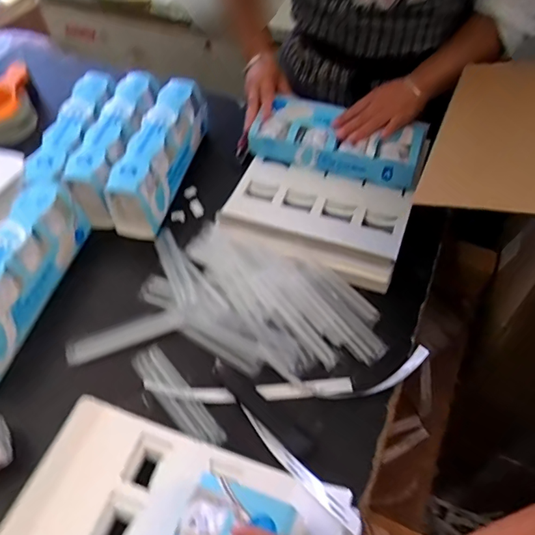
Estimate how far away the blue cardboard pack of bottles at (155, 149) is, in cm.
79.7
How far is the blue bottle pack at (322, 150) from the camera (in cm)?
81.3
